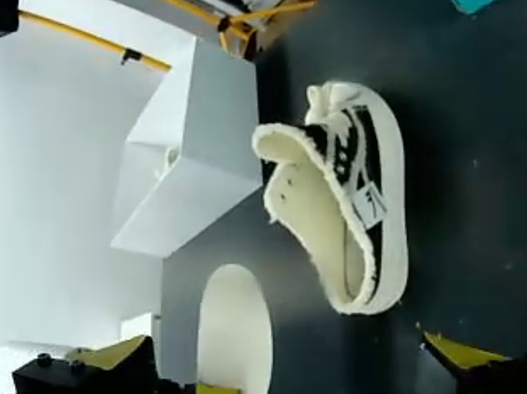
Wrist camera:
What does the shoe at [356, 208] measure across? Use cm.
I'd put it at 13.3 cm.
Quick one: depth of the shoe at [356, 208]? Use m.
Looks like 0.306 m.
